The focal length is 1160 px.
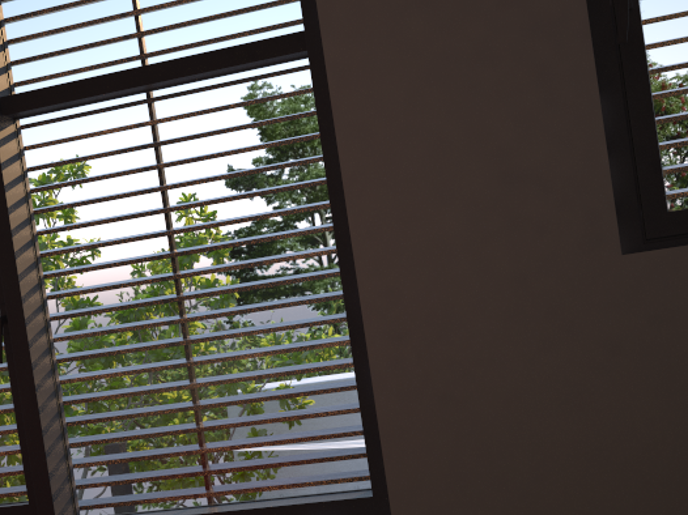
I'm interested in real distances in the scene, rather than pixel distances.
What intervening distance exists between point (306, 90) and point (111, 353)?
1.04 m

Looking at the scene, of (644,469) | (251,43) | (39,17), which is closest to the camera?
(644,469)

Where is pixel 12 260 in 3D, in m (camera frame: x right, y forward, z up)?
(-1.05, 3.65, -0.01)

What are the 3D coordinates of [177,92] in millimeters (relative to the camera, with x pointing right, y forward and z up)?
(-520, 3649, 513)

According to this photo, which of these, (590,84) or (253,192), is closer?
(590,84)

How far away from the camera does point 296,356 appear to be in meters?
3.54

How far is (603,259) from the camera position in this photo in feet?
10.3

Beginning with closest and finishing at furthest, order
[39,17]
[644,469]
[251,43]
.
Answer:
[644,469]
[251,43]
[39,17]

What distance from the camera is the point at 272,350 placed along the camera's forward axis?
140 inches

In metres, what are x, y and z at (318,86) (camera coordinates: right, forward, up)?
(-0.07, 3.40, 0.49)

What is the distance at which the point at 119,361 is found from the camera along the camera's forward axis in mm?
3691

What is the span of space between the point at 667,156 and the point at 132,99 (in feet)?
5.37

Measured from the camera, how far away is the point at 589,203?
3158 mm

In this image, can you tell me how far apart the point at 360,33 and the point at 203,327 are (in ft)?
3.36

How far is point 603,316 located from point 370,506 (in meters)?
0.87

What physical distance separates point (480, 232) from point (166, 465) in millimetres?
1267

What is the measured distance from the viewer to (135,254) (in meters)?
3.68

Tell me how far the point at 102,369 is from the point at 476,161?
1386 millimetres

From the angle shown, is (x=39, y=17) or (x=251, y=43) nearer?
(x=251, y=43)

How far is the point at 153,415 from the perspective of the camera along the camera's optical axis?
3.66 m

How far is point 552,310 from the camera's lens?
3.18 m

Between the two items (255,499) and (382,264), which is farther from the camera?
(255,499)

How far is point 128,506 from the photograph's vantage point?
3.68 meters
